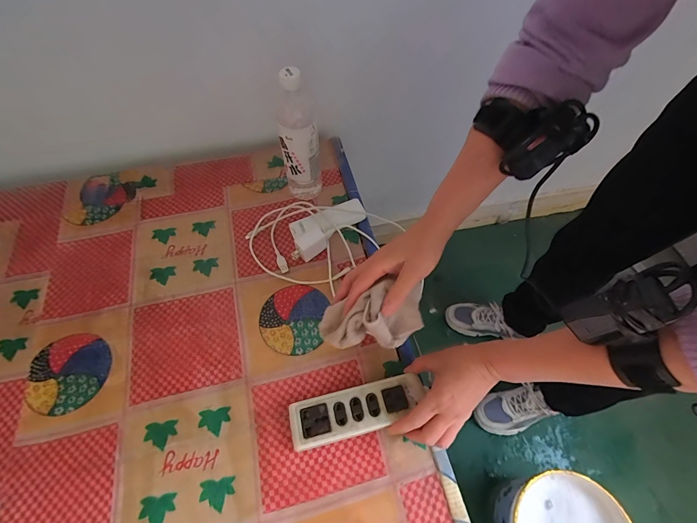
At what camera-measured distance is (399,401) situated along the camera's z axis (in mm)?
422

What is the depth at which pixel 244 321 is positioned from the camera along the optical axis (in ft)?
1.67

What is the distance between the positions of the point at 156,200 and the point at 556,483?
37.72 inches

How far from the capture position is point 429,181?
3.257 ft

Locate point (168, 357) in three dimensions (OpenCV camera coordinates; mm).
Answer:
(-256, 138, 477)

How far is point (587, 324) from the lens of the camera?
0.28 m

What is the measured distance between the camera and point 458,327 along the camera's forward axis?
3.289 ft

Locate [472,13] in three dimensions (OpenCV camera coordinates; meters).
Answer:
(0.270, -0.538, 0.723)

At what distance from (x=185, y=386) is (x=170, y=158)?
18.12 inches

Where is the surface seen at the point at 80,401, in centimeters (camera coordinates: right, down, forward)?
(-36.0, 18.8, 44.8)

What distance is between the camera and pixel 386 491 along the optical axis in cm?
40.1

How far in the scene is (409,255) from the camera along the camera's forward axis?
368 mm

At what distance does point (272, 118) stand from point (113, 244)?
39.7cm

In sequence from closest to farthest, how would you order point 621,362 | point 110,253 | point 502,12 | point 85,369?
point 621,362
point 85,369
point 110,253
point 502,12

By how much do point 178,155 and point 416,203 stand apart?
651 mm

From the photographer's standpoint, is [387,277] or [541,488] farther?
[541,488]

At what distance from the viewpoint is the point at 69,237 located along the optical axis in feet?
1.88

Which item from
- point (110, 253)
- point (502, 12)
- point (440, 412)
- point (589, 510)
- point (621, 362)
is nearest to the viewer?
point (621, 362)

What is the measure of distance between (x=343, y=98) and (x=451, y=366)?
528mm

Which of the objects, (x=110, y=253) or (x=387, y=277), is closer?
(x=387, y=277)

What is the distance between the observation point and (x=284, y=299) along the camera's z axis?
0.52 meters

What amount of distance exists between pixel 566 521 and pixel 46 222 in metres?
1.12

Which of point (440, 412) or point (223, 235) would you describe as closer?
point (440, 412)
